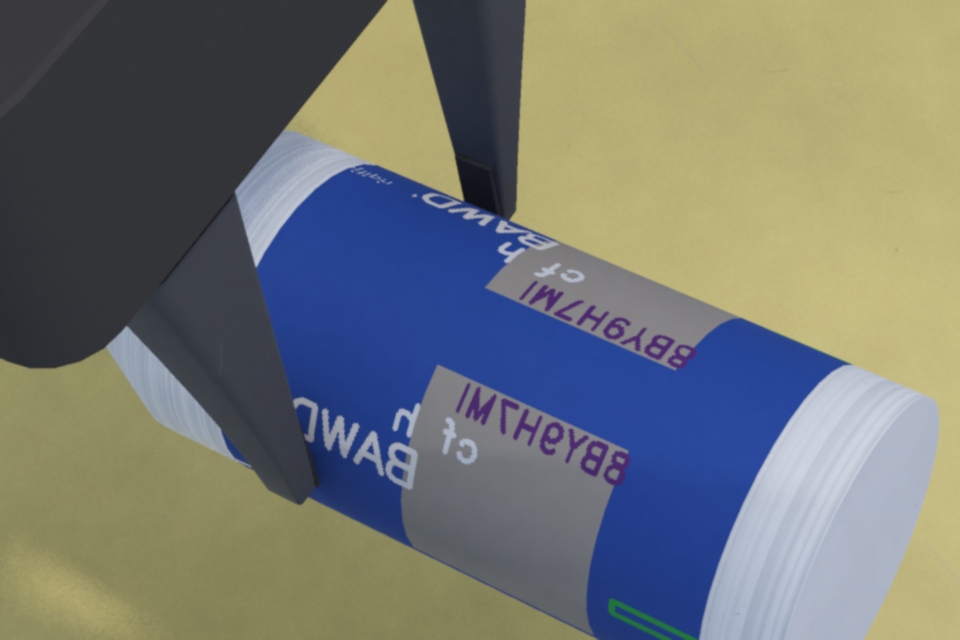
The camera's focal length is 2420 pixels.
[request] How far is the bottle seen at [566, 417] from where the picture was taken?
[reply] around 42.2 centimeters
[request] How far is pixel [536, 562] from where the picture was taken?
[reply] around 42.9 centimeters
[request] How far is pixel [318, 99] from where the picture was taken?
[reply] around 60.4 centimeters
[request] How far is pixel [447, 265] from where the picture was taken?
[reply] around 44.1 centimeters
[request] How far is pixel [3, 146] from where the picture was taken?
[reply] around 31.0 centimeters
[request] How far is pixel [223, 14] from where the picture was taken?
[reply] around 34.1 centimeters
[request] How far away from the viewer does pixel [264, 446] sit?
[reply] around 42.4 centimeters
